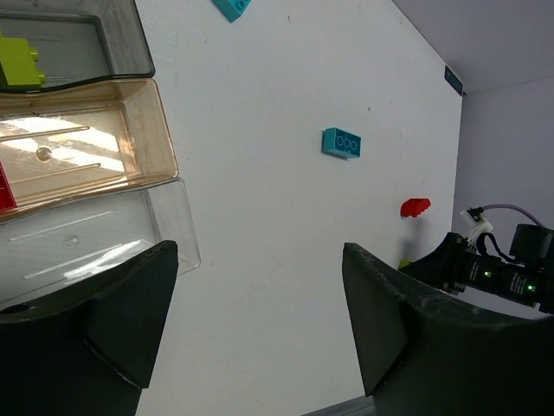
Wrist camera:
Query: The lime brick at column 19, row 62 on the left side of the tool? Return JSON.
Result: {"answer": true}
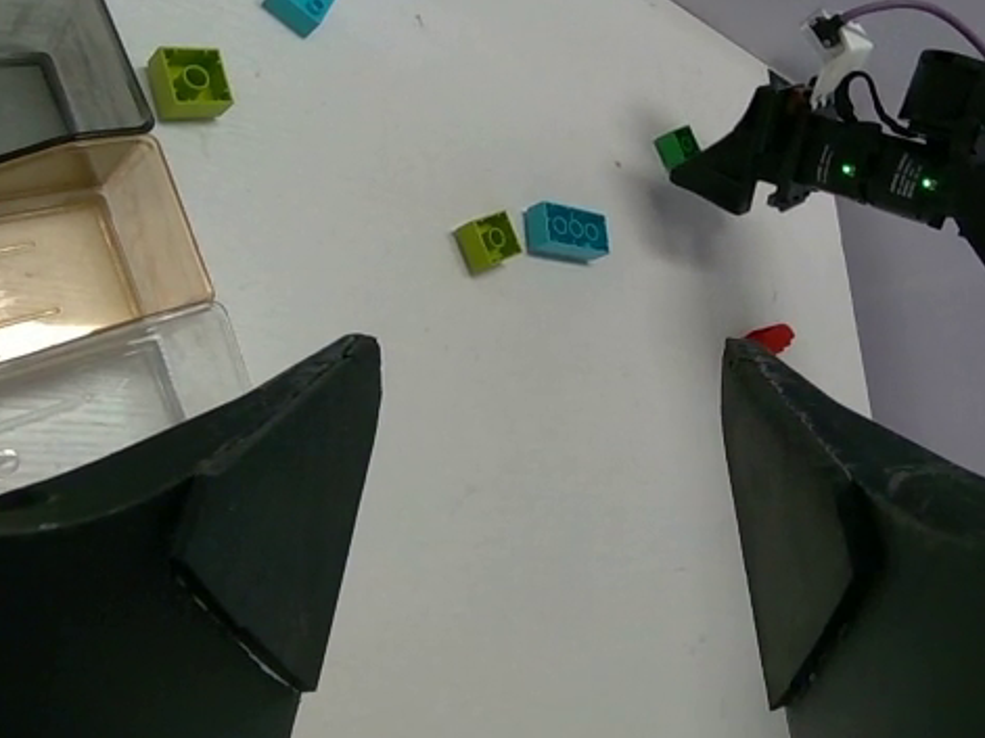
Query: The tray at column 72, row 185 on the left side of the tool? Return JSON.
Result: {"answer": true}
